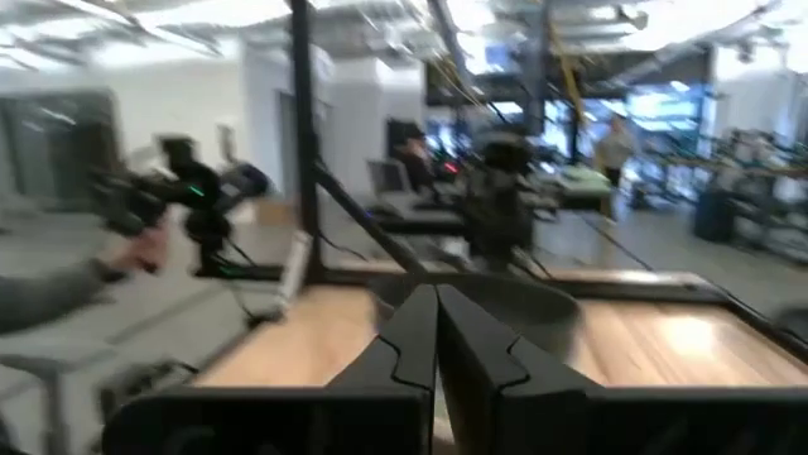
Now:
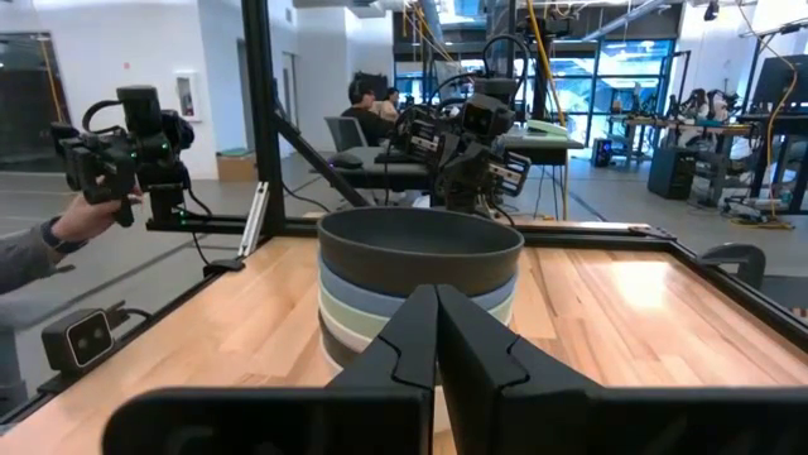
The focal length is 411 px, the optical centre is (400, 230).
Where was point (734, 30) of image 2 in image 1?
[768, 71]
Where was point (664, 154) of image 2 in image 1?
[705, 197]
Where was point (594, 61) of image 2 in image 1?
[625, 105]
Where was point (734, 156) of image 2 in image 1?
[781, 197]
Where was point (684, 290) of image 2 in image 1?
[750, 352]
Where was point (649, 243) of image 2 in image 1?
[703, 298]
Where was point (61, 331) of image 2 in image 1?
[114, 388]
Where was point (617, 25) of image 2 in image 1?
[651, 71]
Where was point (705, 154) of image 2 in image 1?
[749, 196]
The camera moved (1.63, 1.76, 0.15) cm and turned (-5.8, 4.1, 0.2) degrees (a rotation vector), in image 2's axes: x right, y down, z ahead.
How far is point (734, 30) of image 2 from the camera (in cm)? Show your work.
In image 1: (768, 71)
Lens distortion: small
Corrected for the turn = (768, 71) rotated by (5.8, -4.1, -0.2) degrees = (732, 31)
Parallax in x = 732 - 734 = -2 px, too small to triangulate
Estimated depth ~ 448.2 cm
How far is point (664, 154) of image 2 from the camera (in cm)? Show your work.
In image 1: (705, 197)
Lens distortion: small
Corrected for the turn = (705, 197) rotated by (5.8, -4.1, -0.2) degrees = (665, 156)
Parallax in y = 156 - 154 = 2 px, too small to triangulate
Estimated depth ~ 467.9 cm
